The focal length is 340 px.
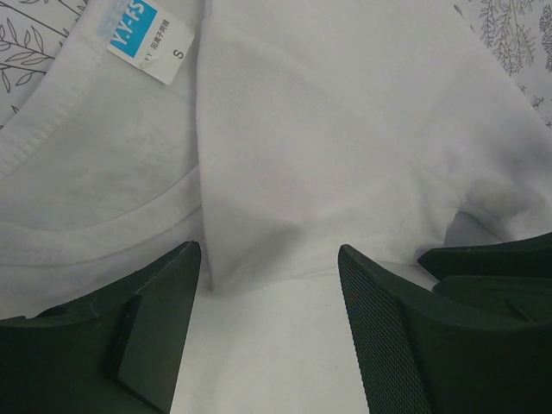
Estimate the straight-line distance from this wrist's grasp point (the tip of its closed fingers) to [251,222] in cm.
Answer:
2.3

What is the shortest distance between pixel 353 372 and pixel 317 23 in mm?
217

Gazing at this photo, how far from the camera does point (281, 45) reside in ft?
0.522

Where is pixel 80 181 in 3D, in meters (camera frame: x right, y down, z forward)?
(-0.077, -0.012, 0.137)

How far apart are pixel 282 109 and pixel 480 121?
152 millimetres

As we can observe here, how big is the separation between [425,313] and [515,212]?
0.771 ft

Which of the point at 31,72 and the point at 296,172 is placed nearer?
the point at 31,72

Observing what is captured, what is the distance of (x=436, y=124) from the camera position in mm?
211

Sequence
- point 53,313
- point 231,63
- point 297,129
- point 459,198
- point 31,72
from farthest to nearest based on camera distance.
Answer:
point 459,198 > point 297,129 > point 231,63 > point 31,72 > point 53,313

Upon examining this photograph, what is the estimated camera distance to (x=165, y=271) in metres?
0.106

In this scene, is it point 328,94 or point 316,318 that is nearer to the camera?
point 328,94

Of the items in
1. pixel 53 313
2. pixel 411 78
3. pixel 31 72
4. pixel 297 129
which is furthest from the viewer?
pixel 411 78

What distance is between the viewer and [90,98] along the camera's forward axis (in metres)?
0.132

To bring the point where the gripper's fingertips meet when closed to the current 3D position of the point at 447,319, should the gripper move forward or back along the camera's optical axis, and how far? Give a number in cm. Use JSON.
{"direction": "back", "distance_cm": 8.2}

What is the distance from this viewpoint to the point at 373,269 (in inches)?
4.30

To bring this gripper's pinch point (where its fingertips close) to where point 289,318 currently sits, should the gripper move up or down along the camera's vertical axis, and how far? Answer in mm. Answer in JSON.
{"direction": "down", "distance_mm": 46}

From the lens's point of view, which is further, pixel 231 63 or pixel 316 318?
pixel 316 318

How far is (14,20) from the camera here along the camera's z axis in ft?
0.386

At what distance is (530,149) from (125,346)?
309 mm

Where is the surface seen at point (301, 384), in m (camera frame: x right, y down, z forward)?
(0.021, 0.111, 0.215)

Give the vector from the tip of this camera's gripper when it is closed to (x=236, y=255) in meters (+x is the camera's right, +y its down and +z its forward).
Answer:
(-0.015, 0.005, 0.020)

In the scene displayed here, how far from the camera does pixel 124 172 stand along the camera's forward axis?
143 millimetres

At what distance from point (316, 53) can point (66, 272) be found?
154mm

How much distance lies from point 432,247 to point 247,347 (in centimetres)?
13.5

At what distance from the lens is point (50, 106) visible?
0.416 ft

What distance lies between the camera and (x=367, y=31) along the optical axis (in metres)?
0.177

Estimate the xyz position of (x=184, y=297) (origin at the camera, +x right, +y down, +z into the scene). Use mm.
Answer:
(-32, 32, 126)
